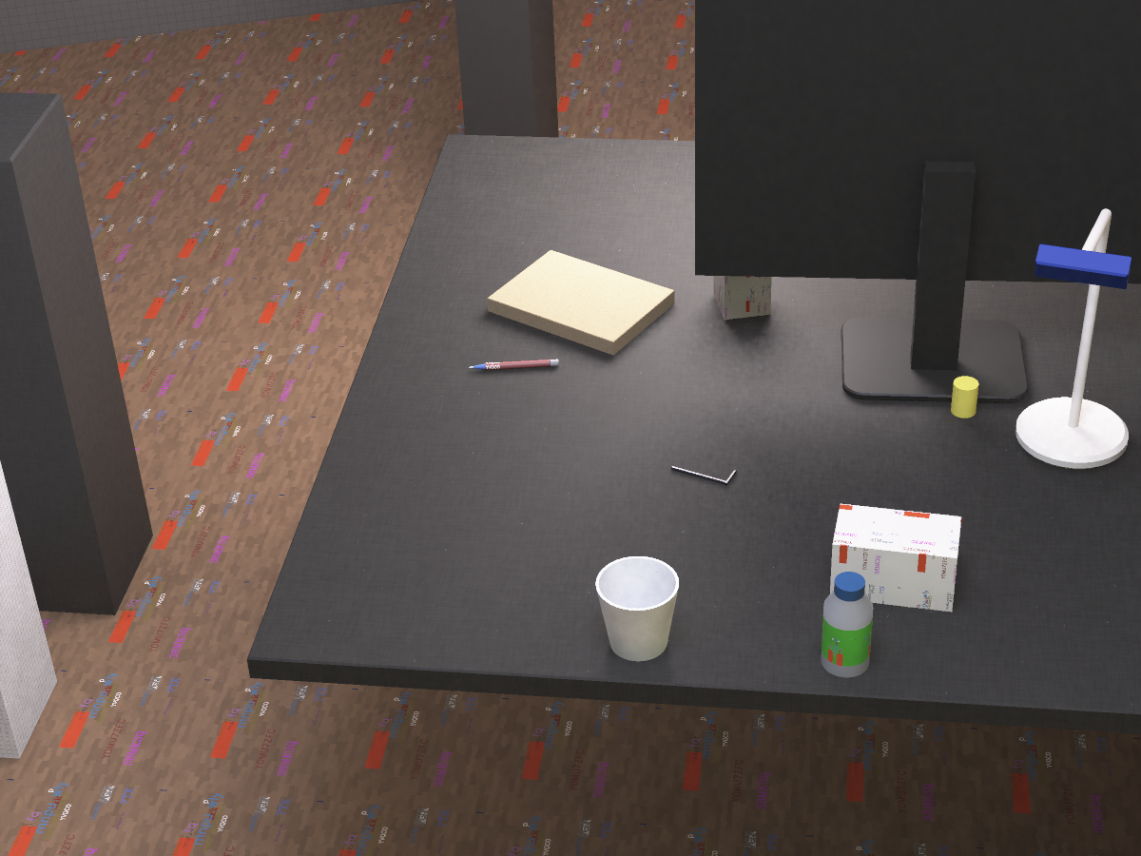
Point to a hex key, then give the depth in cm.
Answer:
(705, 476), 224.5 cm

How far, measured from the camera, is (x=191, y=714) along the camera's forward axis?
2.989 metres

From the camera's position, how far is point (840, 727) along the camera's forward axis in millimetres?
2916

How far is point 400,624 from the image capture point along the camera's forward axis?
6.776ft

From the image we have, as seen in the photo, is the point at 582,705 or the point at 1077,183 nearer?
the point at 1077,183

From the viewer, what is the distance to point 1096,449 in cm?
223.5

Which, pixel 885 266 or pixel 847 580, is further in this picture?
pixel 885 266

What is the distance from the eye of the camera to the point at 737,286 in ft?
8.159

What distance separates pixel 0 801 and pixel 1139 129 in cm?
182.2

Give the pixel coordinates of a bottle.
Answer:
(847, 627)

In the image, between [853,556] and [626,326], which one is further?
[626,326]

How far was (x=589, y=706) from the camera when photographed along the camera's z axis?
2971mm

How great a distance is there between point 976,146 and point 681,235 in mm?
550

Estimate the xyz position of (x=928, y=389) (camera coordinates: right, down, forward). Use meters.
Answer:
(0.427, -0.046, 2.356)

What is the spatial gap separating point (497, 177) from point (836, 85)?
0.748 meters

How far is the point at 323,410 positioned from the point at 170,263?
0.655 metres

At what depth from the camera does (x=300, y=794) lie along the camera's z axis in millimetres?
2846

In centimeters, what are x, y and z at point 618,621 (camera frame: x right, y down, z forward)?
(4.8, 19.3, 197.0)

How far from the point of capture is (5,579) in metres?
2.839
